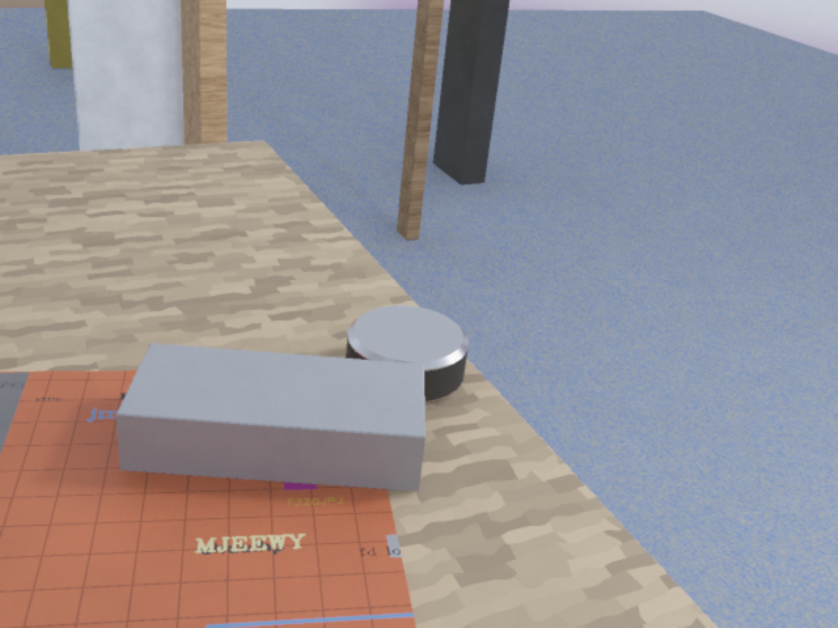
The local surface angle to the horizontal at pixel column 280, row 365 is 0 deg.
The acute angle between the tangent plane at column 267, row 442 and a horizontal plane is 90 deg.
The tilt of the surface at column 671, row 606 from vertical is 90 deg.
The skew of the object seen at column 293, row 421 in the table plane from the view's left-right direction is 0 deg.
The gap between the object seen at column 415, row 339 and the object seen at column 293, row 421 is 0.7 centimetres.
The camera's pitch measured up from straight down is 61 deg.
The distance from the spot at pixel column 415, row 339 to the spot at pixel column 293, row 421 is 13.5 centimetres.
